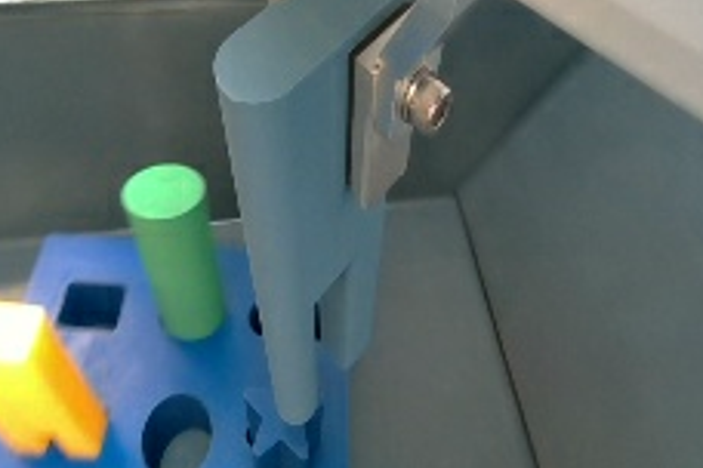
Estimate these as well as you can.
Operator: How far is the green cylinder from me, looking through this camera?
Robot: It's 9.9 inches away.
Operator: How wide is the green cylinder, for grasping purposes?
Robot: Close to 1.6 inches.
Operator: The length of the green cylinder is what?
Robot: 3.9 inches or so.
